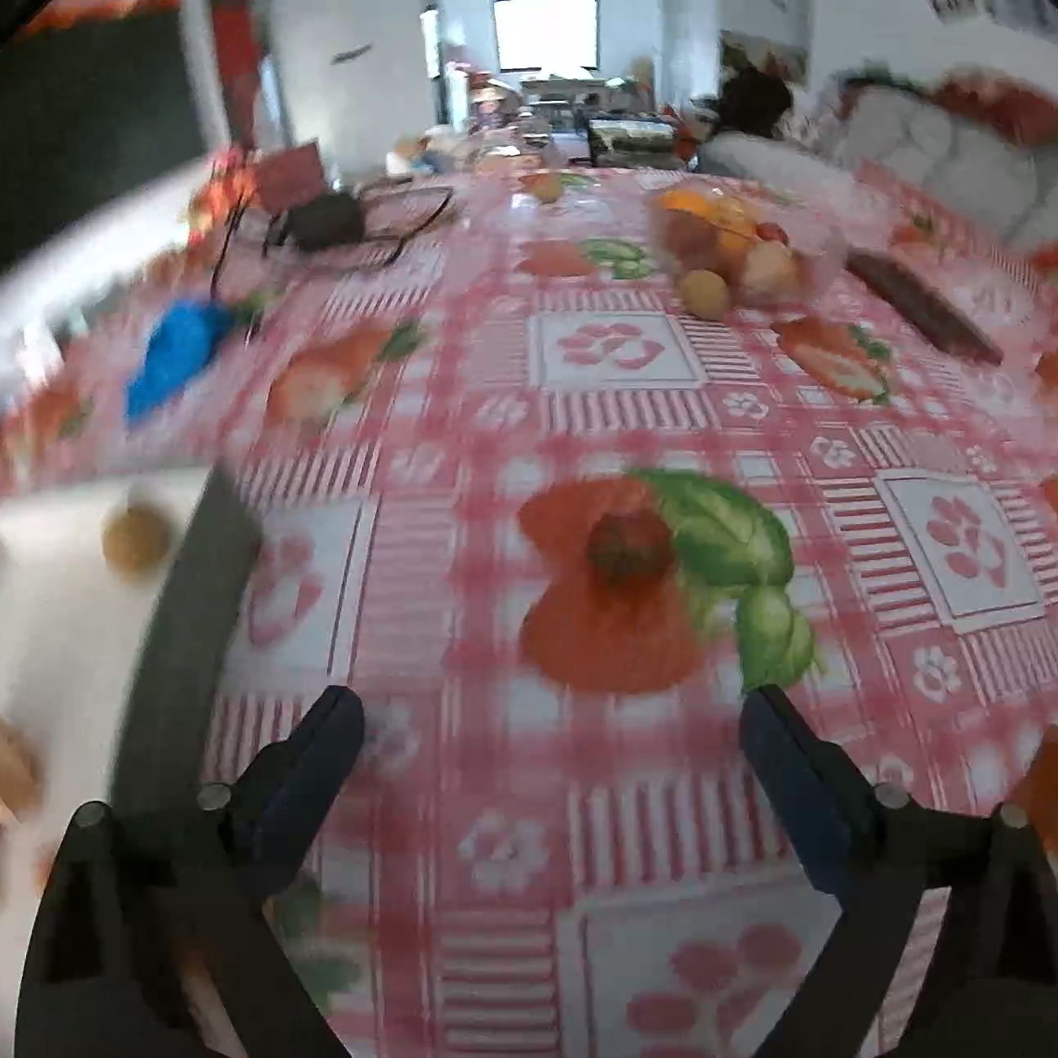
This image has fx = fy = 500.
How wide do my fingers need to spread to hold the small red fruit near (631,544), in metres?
about 0.024 m
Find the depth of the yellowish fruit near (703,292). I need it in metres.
about 0.218 m
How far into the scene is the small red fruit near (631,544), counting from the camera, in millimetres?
about 133 mm
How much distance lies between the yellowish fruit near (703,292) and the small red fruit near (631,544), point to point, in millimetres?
about 164 mm
